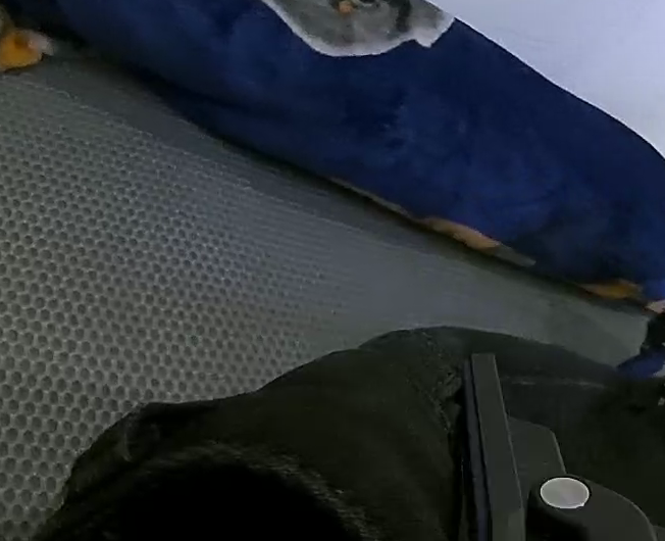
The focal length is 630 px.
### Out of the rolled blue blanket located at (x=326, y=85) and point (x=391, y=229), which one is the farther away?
point (x=391, y=229)

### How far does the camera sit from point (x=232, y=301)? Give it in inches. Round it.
14 in

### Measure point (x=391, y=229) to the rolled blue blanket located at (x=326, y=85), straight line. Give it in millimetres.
137 mm

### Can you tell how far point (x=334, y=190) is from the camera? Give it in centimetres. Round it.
44 cm

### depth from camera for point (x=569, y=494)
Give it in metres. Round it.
0.08 m

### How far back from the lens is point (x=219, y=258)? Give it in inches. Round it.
14 in

